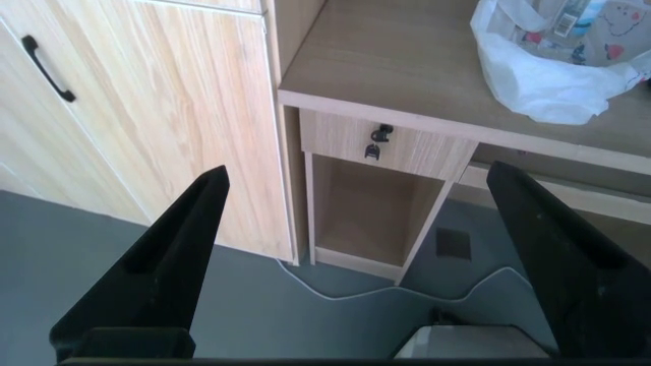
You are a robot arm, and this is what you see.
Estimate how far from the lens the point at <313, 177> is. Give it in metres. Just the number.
0.726

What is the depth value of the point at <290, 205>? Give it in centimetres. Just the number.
78.3

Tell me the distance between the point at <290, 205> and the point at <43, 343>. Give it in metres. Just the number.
0.836

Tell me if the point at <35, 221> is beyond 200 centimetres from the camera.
nope

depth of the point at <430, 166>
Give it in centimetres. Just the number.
59.2

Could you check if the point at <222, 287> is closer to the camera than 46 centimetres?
nope

